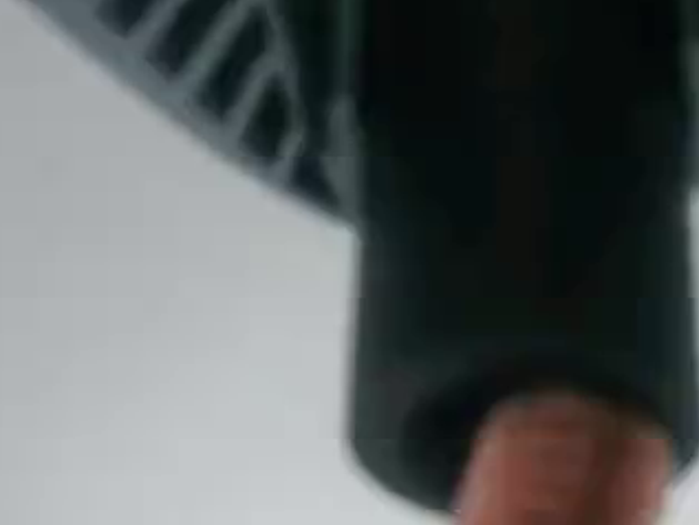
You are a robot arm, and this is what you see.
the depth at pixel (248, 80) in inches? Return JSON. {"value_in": 3.3}
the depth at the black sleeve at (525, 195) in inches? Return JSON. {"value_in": 2.9}
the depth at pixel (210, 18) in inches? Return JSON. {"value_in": 3.1}
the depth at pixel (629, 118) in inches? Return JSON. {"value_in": 3.2}
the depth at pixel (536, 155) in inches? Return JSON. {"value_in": 3.0}
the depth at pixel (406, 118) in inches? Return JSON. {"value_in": 3.3}
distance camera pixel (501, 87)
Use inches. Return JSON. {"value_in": 3.1}
